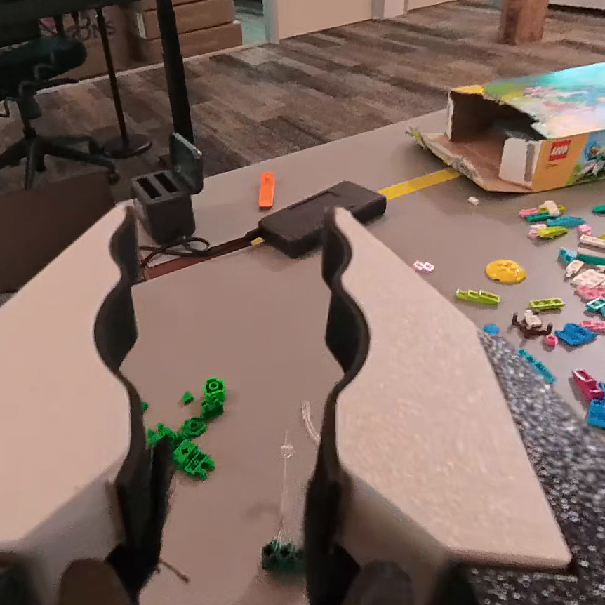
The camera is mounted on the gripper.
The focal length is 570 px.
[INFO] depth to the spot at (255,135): 2658 millimetres
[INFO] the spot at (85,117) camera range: 3023 millimetres
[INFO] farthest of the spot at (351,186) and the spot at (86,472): the spot at (351,186)
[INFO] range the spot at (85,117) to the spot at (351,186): 2900 millimetres
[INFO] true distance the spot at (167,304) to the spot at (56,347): 412 millimetres
